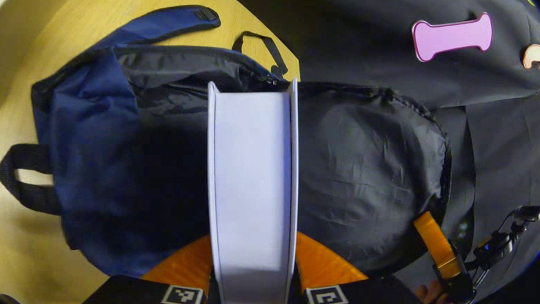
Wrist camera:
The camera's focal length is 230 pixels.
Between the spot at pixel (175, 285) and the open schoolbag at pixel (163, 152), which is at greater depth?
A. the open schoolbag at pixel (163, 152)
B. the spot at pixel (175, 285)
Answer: A
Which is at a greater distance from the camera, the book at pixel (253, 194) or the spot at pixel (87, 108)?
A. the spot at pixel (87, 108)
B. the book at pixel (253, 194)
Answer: A
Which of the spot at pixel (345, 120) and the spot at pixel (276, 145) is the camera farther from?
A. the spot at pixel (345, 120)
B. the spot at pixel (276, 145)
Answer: A
